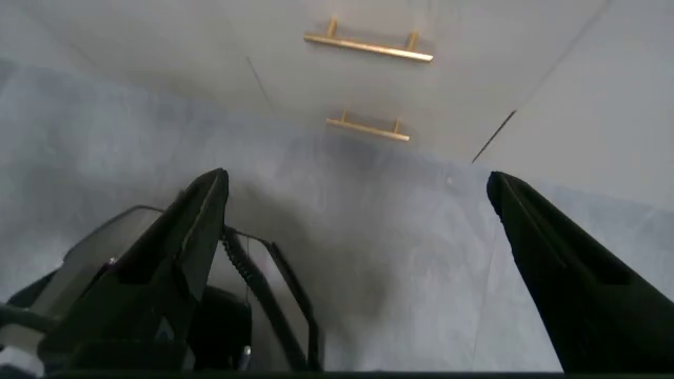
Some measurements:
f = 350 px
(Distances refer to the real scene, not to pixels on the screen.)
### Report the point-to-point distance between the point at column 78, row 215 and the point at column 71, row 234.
1.8 inches

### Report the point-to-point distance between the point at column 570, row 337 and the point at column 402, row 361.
25.0 inches

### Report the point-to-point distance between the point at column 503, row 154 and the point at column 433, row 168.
6.8 inches

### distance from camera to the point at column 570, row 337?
3.3 inches

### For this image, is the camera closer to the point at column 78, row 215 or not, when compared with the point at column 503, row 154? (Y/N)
N

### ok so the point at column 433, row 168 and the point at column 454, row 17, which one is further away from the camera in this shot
The point at column 433, row 168

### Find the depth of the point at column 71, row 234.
31.3 inches

